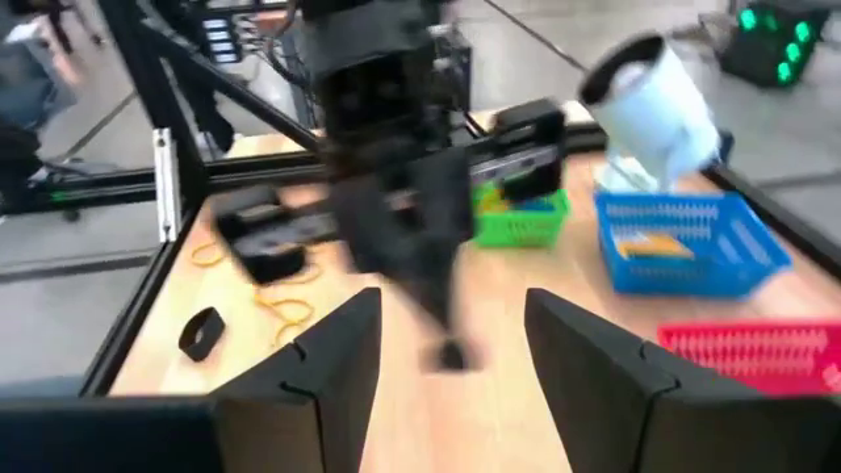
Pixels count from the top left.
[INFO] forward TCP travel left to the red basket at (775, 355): 191 mm
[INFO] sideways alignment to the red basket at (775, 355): right 278 mm
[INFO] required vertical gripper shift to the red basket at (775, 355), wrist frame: down 157 mm
